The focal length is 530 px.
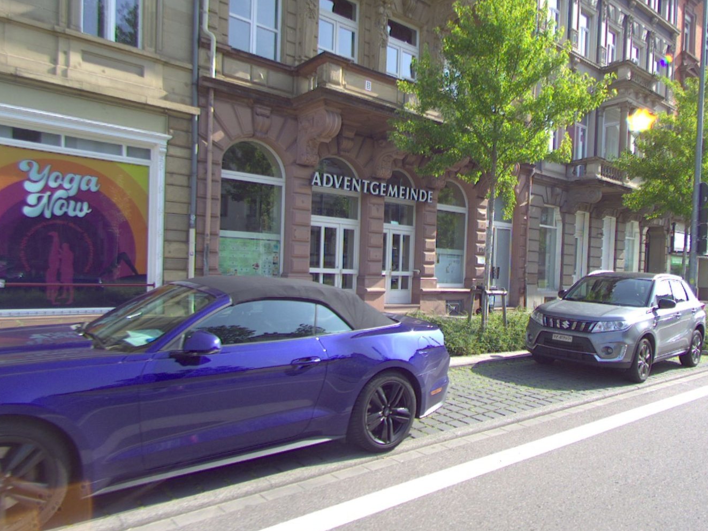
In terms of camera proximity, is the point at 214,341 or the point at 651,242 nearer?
the point at 214,341

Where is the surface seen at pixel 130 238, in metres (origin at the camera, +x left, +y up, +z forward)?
(4.47, 0.52, 10.85)

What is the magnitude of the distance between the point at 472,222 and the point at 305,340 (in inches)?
541

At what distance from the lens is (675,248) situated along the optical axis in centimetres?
2595

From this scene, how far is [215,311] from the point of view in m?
3.76

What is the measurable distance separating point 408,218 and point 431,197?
91 centimetres

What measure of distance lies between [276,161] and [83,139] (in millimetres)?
4268

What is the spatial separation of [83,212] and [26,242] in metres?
1.08

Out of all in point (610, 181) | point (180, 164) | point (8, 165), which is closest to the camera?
point (8, 165)

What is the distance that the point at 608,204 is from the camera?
831 inches

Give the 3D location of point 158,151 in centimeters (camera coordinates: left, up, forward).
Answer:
(390, 220, 1088)

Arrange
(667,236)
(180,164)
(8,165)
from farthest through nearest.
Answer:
(667,236) > (180,164) > (8,165)

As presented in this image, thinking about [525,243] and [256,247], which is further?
[525,243]

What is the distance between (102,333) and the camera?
12.6 ft

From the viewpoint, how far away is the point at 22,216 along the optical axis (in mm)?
9731

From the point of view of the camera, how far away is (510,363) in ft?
28.1

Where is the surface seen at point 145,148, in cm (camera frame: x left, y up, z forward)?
(424, 230, 1109)

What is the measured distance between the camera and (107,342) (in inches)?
138

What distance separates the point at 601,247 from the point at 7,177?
20.6 m

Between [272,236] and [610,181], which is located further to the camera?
[610,181]

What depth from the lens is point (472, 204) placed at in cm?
1695

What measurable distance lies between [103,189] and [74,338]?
25.4 ft

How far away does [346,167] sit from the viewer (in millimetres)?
14488
